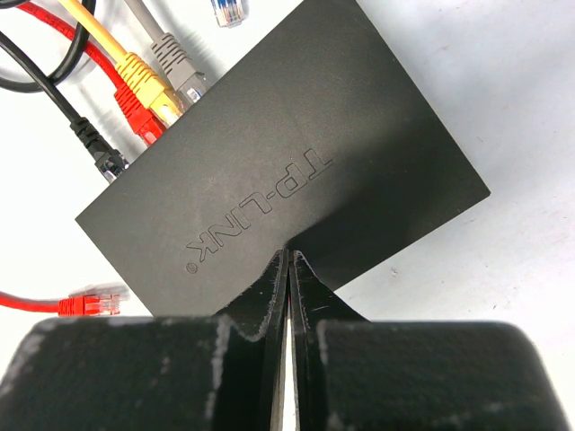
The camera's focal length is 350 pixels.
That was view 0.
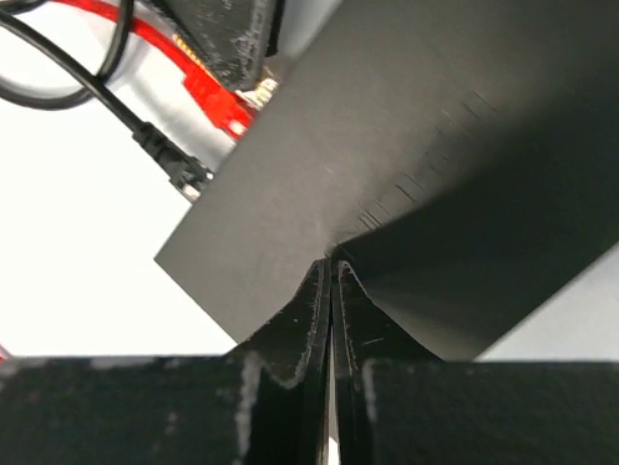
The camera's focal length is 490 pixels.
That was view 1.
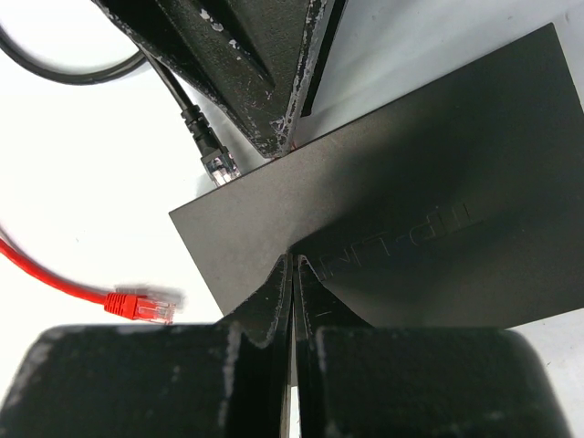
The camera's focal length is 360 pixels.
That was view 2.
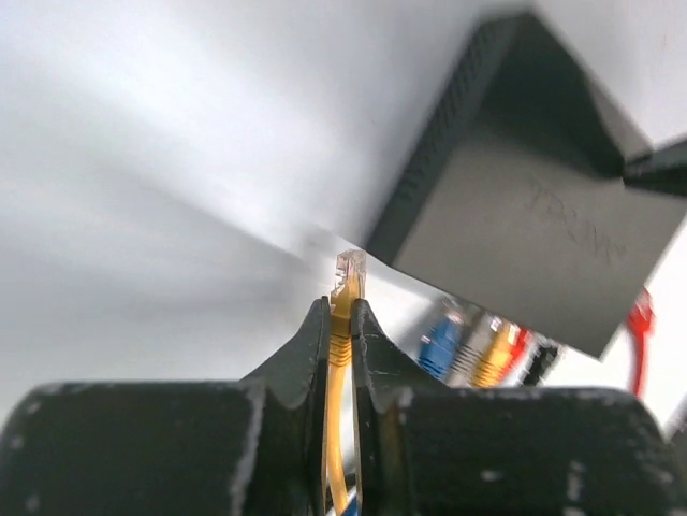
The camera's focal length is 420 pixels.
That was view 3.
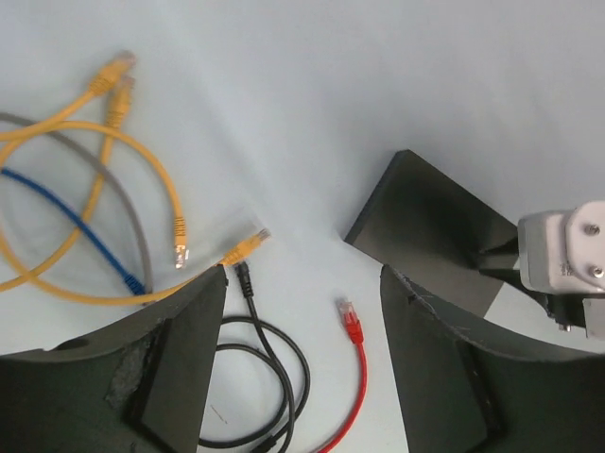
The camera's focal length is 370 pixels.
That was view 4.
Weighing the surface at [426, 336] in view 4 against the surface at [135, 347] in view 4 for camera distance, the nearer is the surface at [135, 347] in view 4.
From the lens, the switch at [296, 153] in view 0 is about 0.142 m away.
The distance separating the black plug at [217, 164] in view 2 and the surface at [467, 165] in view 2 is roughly 0.108 m.
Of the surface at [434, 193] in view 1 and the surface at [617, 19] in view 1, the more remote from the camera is the surface at [434, 193] in view 1.
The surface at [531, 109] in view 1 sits 0.131 m from the camera.
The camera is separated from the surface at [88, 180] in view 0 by 0.193 m.
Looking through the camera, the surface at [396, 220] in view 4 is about 0.334 m away.
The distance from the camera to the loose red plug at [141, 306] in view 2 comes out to 0.218 m.
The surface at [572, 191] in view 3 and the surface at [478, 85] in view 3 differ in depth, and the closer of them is the surface at [478, 85] in view 3.
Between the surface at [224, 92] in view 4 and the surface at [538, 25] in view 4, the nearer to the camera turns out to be the surface at [224, 92] in view 4.
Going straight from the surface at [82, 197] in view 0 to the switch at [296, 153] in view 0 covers 0.133 m.
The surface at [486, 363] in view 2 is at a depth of 0.034 m.
